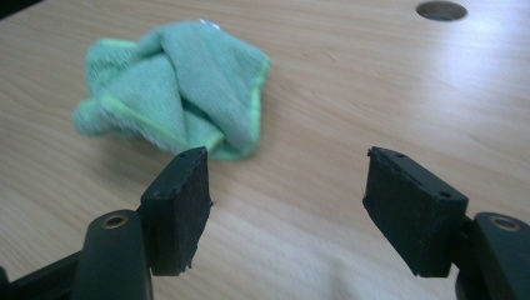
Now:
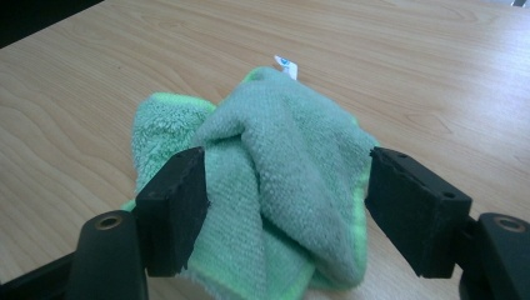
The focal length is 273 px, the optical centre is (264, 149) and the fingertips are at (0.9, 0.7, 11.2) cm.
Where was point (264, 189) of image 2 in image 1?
[179, 75]
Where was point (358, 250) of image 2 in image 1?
[253, 123]
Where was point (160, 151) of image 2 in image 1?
[109, 79]
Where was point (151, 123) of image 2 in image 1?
[101, 59]
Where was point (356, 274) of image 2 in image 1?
[251, 136]
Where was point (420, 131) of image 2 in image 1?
[313, 63]
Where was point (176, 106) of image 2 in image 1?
[120, 48]
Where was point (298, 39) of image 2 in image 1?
[226, 11]
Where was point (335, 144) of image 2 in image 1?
[233, 55]
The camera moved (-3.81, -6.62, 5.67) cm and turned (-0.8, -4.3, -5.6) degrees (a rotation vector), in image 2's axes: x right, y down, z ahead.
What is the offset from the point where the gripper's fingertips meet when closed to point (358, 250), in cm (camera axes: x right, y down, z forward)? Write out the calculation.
In image 1: (253, 123)
Lens distortion: small
With the camera's turn undone = (253, 123) rotated by (0.8, 4.3, 5.6) degrees = (276, 119)
Shift in y = 119 - 250 = -131 px
Pixels from centre = 119 - 149 = -30 px
Depth = (focal length * move down - pixels from centre * move ahead) / shift = (273 * (-6.62) - (-30) * 5.67) / (-131) = (-1807.26 - (-170.1)) / (-131) = -1637.16 / (-131) = 12.5 cm
Right of the camera = (x - centre x) * depth / focal length = (358 - 264) * 12.5 / 273 = 4.3 cm
Down from the camera = (y - centre y) * depth / focal length = (250 - 149) * 12.5 / 273 = 4.6 cm
From the fingertips = (right, down, depth) - fingertips = (4.3, 4.6, 12.5) - (0.9, 0.7, 11.2) = (3.4, 3.9, 1.3) cm
Would closing now pinch that exact spot? no
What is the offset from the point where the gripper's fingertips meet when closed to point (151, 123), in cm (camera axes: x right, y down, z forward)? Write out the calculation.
In image 1: (101, 59)
Lens distortion: small
With the camera's turn undone = (101, 59) rotated by (0.8, 4.3, 5.6) degrees = (136, 44)
Shift in y = 44 - 123 = -79 px
Pixels from centre = 44 - 149 = -105 px
Depth = (focal length * move down - pixels from centre * move ahead) / shift = (273 * (-6.62) - (-105) * 5.67) / (-79) = (-1807.26 - (-595.35)) / (-79) = -1211.91 / (-79) = 15.3 cm
Right of the camera = (x - centre x) * depth / focal length = (151 - 264) * 15.3 / 273 = -6.3 cm
Down from the camera = (y - centre y) * depth / focal length = (123 - 149) * 15.3 / 273 = -1.5 cm
From the fingertips = (right, down, depth) - fingertips = (-6.3, -1.5, 15.3) - (0.9, 0.7, 11.2) = (-7.2, -2.2, 4.1) cm
Would closing now pinch that exact spot? no
